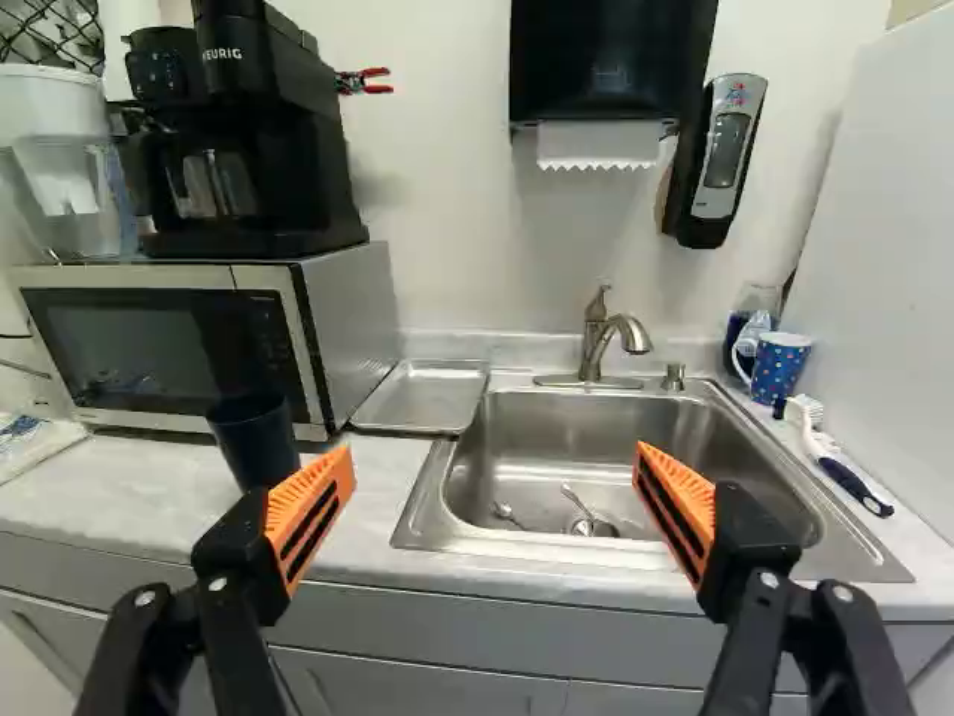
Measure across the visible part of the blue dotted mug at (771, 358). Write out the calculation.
True span ≈ 10.7 cm
Opposite edges: (757, 343), (795, 383)
Span in pixels = √((795 − 757)² + (383 − 343)²) = 55 px
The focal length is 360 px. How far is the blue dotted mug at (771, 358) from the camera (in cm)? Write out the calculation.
Distance = focal length × true span / span in pixels = 360 × 10.7 / 55 = 70.0 cm
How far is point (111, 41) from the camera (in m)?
0.517
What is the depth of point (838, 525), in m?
0.466
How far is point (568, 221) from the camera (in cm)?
81.6
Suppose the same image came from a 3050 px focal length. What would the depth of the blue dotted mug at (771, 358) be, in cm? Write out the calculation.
Distance = focal length × true span / span in pixels = 3050 × 10.7 / 55 = 593.4 cm
